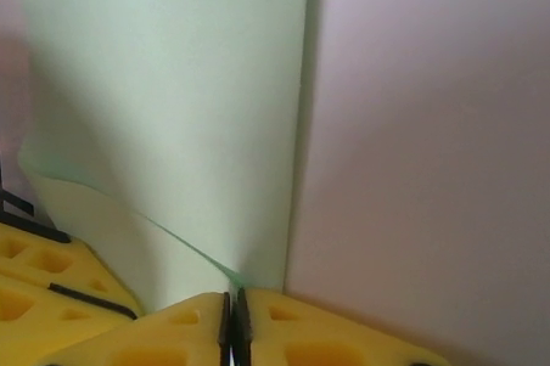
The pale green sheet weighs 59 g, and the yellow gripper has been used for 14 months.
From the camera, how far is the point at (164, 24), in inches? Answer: Maybe 4.0 inches.
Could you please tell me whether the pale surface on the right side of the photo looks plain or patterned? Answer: Plain, with no obvious pattern
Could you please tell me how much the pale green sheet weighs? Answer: The pale green sheet weighs 59 g.
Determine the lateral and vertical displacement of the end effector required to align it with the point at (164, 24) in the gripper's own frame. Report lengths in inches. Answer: Approximately 0.6 inches to the left and 1.9 inches up.
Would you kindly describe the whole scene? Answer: A thin, pale green sheet with a fold hangs or lies across the left and middle of the view, against a plain pinkish-grey surface. Yellow gripper fingers with dark edges meet at the bottom centre, at the lower end of the sheet. More yellow parts with black strips can be seen at the lower left.
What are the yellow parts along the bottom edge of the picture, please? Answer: Gripper fingers
